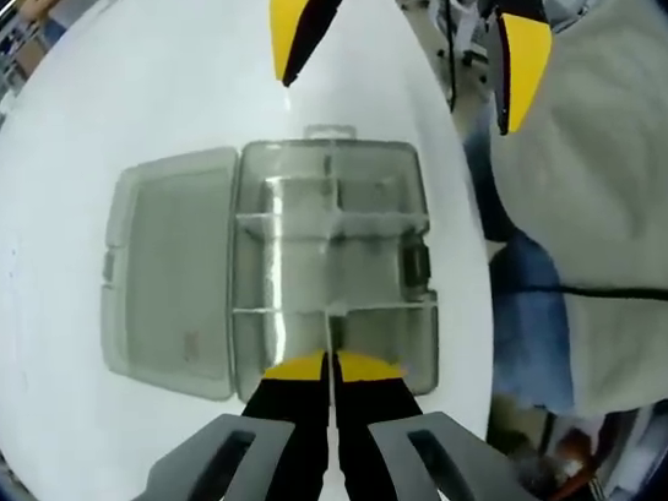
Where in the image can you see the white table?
(70, 140)

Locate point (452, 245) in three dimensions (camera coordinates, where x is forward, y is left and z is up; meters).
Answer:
(0.202, -0.100, 0.004)

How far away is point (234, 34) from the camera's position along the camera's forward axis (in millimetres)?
236

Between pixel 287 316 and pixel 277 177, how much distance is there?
0.344 ft

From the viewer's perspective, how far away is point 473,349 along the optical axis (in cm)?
18.6

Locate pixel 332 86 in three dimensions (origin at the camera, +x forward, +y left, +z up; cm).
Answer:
(22.4, 0.0, 16.5)

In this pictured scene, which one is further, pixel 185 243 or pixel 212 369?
pixel 185 243

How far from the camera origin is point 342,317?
182 millimetres

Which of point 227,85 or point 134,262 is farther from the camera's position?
point 227,85

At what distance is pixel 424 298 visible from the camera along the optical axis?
0.499 ft

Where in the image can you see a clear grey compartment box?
(334, 244)

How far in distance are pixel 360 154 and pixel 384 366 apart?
0.132m

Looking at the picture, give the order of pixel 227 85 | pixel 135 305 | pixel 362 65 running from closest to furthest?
1. pixel 135 305
2. pixel 227 85
3. pixel 362 65

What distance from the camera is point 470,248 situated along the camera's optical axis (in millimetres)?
203

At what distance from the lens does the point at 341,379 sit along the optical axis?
0.283 feet

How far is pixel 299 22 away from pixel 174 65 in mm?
278

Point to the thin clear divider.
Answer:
(331, 330)

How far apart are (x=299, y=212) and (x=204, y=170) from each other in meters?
0.081

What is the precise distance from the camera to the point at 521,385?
8.59 inches

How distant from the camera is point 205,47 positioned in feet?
0.748
